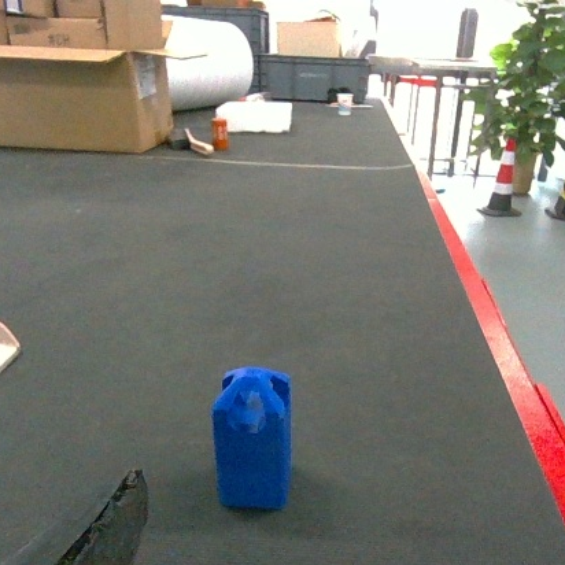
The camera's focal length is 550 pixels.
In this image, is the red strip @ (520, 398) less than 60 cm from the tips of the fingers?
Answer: yes
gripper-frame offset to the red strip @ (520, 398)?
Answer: right 16.4 cm, down 22.5 cm and forward 33.2 cm
